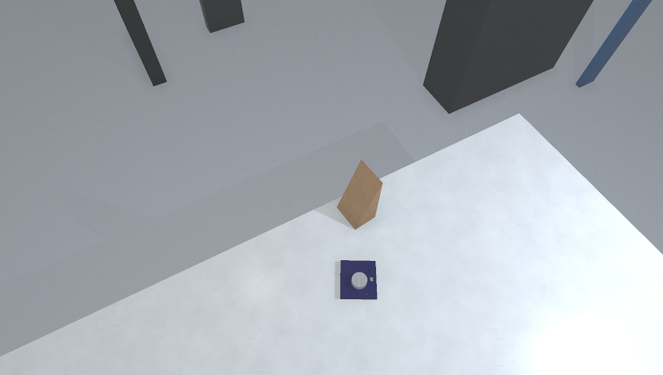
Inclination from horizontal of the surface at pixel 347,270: 0°
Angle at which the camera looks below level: 58°
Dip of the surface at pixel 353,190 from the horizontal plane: 69°
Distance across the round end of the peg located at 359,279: 37 millimeters
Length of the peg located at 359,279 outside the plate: 15 millimeters
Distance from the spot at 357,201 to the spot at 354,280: 189 millimeters
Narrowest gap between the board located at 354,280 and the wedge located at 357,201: 87 millimeters
